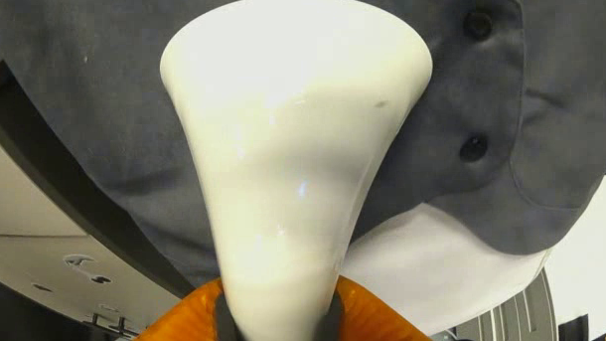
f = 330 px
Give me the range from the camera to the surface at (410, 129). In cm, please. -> approximately 14.9 centimetres
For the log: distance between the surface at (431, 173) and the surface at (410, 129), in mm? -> approximately 35 millimetres
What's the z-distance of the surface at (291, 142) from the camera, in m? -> approximately 0.104 metres
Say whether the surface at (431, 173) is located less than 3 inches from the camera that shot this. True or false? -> false
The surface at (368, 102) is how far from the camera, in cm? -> approximately 11.0 centimetres
